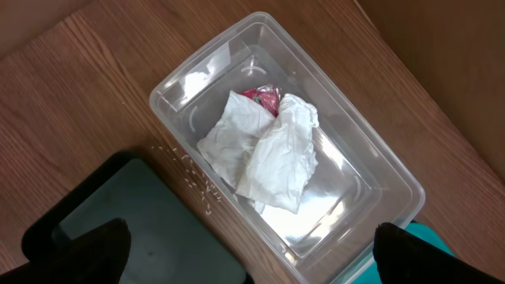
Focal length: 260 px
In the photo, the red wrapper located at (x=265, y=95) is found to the right of the gripper.
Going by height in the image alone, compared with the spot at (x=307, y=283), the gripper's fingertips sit higher.
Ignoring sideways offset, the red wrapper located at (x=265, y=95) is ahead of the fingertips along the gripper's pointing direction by 30.9 centimeters.
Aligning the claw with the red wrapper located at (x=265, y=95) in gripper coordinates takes 1.7 centimeters right and 3.4 centimeters down.
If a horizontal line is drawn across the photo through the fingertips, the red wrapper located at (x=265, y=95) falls above it.
